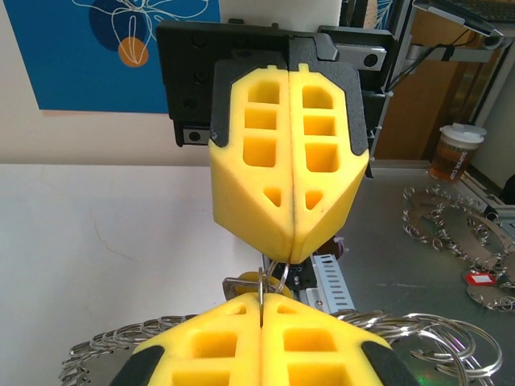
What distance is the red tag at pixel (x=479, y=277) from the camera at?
Estimated at 53.5 centimetres.
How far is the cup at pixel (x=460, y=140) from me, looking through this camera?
73.8 centimetres or so.
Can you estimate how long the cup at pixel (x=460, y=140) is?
Looks like 14.3 centimetres.
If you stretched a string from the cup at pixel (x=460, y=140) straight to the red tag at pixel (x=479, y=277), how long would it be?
It comes to 35.1 centimetres.
